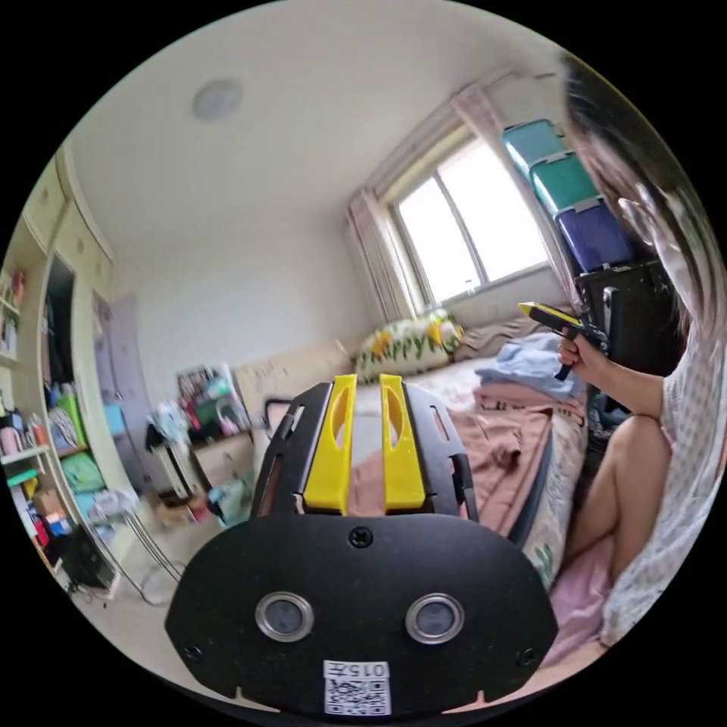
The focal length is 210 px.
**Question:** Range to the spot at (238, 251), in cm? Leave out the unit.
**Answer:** 257

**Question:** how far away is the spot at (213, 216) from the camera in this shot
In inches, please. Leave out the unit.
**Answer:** 84

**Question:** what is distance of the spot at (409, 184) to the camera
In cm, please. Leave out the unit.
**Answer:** 234

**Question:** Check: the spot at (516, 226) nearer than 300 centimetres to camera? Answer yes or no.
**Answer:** Yes.

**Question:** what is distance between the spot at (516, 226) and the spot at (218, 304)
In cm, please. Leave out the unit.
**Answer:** 373

